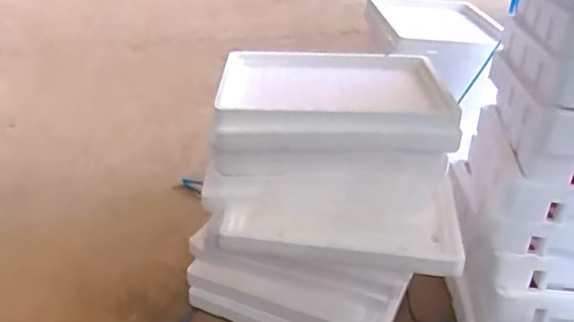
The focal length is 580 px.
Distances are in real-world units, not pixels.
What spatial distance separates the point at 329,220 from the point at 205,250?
0.254 meters

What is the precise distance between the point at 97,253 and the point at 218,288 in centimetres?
33.1

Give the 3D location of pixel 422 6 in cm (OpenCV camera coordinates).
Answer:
(33.0, -37.7, 142.4)

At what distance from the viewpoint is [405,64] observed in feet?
3.153

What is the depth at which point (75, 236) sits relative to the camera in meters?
1.249

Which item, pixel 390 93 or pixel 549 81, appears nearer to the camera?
pixel 549 81

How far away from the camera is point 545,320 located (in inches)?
36.23

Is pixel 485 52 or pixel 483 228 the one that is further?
pixel 485 52

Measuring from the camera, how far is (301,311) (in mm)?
965

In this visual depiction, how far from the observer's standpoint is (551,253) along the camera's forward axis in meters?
0.875

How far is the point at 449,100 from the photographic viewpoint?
0.919 meters

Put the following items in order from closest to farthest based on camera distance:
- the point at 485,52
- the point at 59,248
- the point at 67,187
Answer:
the point at 485,52 < the point at 59,248 < the point at 67,187

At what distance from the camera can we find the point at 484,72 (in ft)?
3.691

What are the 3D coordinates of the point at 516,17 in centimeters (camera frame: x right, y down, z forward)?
(39.4, -24.6, 99.8)

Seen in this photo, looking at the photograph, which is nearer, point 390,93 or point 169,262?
point 390,93

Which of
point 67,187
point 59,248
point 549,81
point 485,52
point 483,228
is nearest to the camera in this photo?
point 549,81

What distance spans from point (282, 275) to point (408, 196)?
0.252m

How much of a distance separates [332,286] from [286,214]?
167 millimetres

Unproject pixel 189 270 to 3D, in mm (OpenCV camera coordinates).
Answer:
(-175, 197, 1047)

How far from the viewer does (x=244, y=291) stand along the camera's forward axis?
3.293 ft

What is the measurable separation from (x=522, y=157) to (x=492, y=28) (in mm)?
468

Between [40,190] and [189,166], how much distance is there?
0.486 m

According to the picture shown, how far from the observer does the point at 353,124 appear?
803 millimetres
